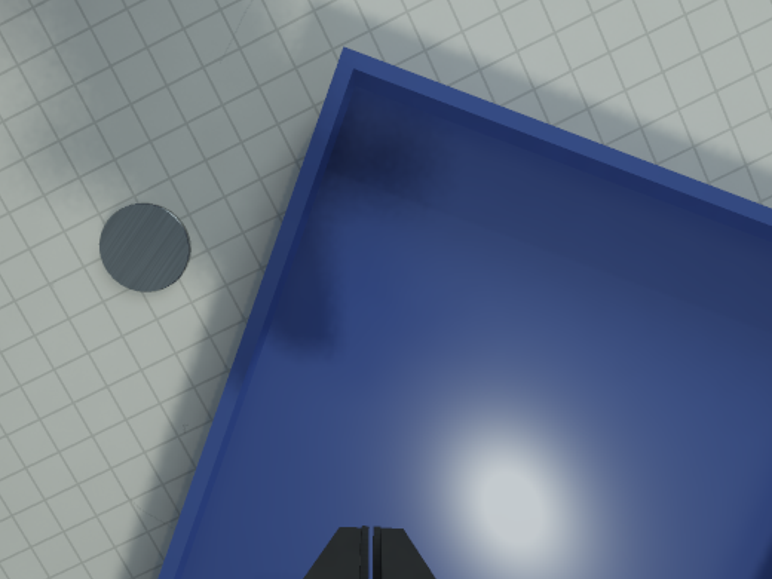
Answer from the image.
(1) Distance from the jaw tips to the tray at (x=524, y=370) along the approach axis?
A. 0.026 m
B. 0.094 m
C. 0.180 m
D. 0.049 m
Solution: D. 0.049 m
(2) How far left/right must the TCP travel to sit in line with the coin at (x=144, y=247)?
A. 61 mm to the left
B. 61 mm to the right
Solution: A. 61 mm to the left
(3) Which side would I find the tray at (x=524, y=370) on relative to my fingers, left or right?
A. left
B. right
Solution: B. right
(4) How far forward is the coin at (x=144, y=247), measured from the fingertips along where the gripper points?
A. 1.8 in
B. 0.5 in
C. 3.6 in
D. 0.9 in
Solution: A. 1.8 in
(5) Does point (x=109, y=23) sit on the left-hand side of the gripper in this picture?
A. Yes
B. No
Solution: A. Yes
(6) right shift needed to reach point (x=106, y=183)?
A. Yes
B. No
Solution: B. No
